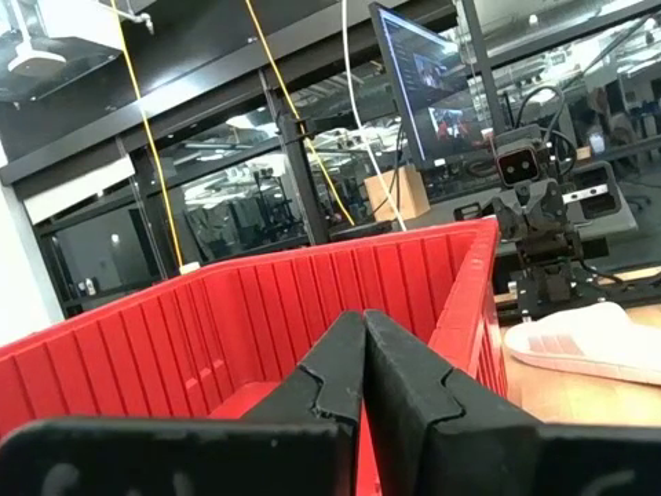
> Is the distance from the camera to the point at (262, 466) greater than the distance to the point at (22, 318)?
no
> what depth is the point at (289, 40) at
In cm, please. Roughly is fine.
369
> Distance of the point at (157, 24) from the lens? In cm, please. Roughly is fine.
409
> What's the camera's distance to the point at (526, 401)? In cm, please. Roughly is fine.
51
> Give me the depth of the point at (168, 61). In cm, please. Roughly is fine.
415
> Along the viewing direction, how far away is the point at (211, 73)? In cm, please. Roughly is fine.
403
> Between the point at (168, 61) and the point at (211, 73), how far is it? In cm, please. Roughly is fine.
48
